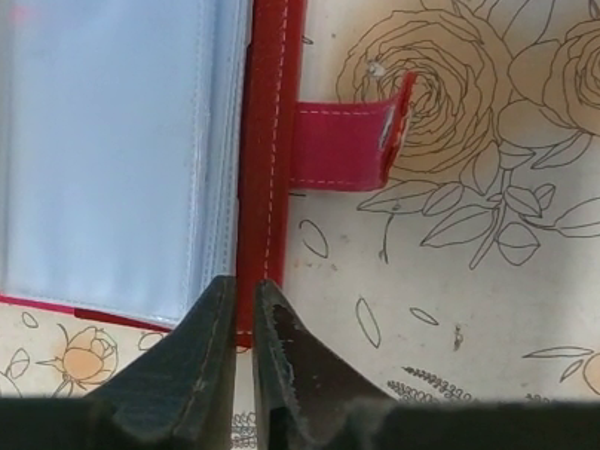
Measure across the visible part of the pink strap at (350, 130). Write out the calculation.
Real size ≈ 2.5 cm
Opposite edges: (296, 127), (401, 133)
Size in the image = √((401 − 296)² + (133 − 127)²) = 105 px
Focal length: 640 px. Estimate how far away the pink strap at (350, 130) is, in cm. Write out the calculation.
Distance = focal length × real size / size in the image = 640 × 2.5 / 105 = 15.2 cm
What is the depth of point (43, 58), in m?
0.169
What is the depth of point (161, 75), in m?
0.157
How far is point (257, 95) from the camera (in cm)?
15.7
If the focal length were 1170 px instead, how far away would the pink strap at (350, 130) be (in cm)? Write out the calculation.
Distance = focal length × real size / size in the image = 1170 × 2.5 / 105 = 27.9 cm
